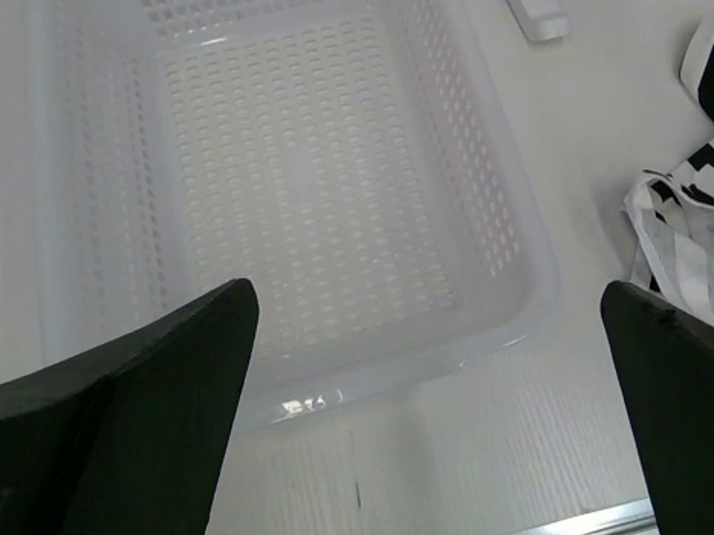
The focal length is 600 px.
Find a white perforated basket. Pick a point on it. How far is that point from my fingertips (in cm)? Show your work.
Where the fingertips would meet: pixel (434, 300), depth ≈ 14.9 cm
White perforated basket: pixel (265, 103), depth ≈ 46.3 cm
Ahead = object depth - fingertip depth = 46.3 - 14.9 = 31.4 cm
Right of the fingertips ≈ -13.6 cm
Down from the fingertips ≈ -11.2 cm
Straight-line distance = √(ahead² + right² + down²) = √(31.4² + (-13.6)² + (-11.2)²) = 36.0 cm
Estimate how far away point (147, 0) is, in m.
0.441
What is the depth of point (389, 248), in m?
0.424
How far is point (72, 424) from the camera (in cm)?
7.6
